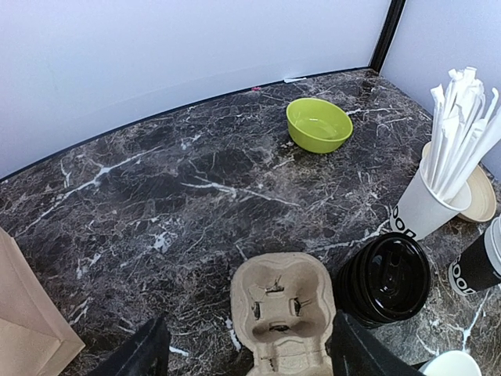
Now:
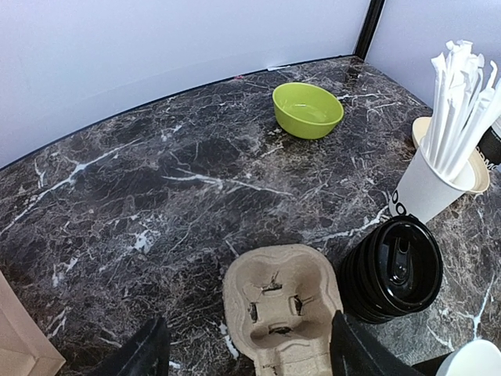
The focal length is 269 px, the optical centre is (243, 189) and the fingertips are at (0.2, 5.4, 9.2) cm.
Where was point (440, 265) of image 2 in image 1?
[428, 278]
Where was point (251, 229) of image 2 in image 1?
[260, 236]
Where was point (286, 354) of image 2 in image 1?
[282, 348]
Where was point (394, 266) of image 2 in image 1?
[385, 278]
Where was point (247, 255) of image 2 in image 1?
[254, 260]
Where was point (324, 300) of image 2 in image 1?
[319, 303]
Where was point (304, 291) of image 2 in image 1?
[303, 294]
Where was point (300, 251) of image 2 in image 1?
[301, 258]
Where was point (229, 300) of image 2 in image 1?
[236, 298]
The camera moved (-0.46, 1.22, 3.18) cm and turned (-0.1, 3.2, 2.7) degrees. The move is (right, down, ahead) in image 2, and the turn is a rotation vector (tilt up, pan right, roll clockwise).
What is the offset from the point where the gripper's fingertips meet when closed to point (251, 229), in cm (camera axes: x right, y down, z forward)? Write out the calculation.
Match in image 1: (260, 236)
Lens distortion: small
Without the rotation = (260, 236) rotated by (0.1, -3.2, -2.7) degrees = (247, 235)
Shift in y = 235 - 229 = 6 px, too small to triangulate
Estimated depth ≈ 30.8 cm
Right of the camera = (x - centre x) * depth / focal length = (251 - 243) * 30.8 / 269 = 0.9 cm
Down from the camera = (y - centre y) * depth / focal length = (229 - 189) * 30.8 / 269 = 4.6 cm
Offset = (right, down, depth) - fingertips = (0.9, 4.6, 30.8) - (0.2, 5.4, 9.2) = (0.7, -0.8, 21.6) cm
If I closed now, would that point be between the fingertips? no
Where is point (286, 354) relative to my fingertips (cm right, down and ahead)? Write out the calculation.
Match in image 1: (282, 348)
Lens distortion: large, but it has little effect on this depth
Without the rotation = (282, 348) rotated by (0.1, -3.2, -2.7) degrees = (274, 345)
Shift in x = 274 - 286 = -12 px
Pixels from centre = 274 - 243 = 31 px
Depth = (focal length * move right - pixels from centre * move ahead) / shift = (269 * (-0.46) - 31 * 3.18) / (-12) = (-123.74 - 98.58) / (-12) = -222.32 / (-12) = 18.5 cm
Right of the camera ≈ 3.4 cm
Down from the camera ≈ 13.1 cm
Offset = (right, down, depth) - fingertips = (3.4, 13.1, 18.5) - (0.2, 5.4, 9.2) = (3.2, 7.7, 9.3) cm
If I closed now, would that point be between the fingertips? no
